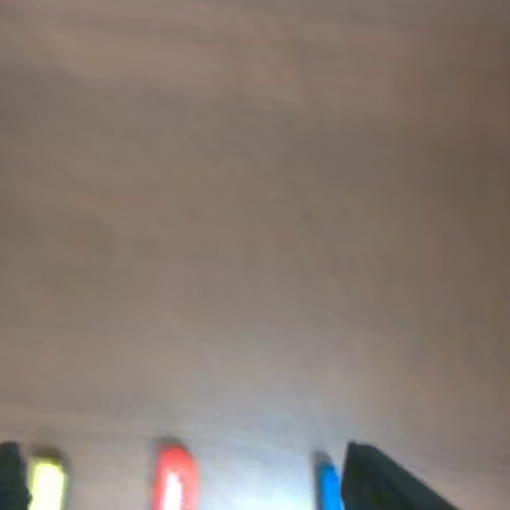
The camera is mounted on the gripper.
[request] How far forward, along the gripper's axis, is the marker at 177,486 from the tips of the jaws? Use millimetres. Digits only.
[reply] 198
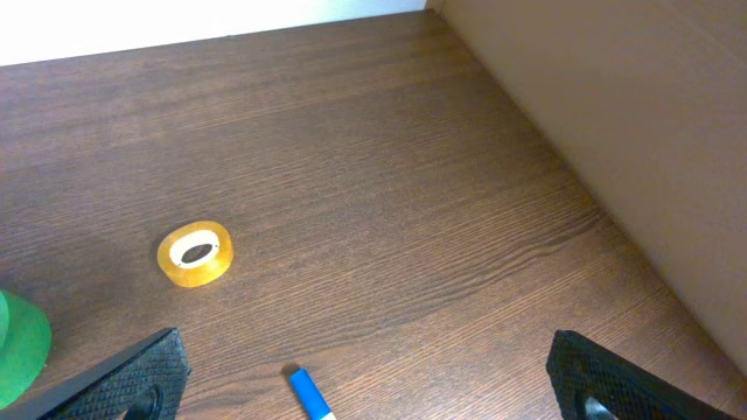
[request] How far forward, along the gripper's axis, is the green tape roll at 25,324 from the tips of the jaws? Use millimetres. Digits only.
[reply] 128
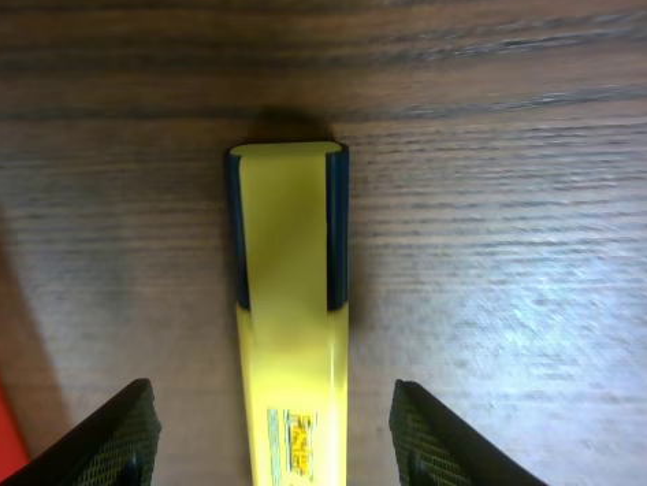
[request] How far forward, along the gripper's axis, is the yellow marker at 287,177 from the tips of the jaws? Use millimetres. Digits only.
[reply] 7
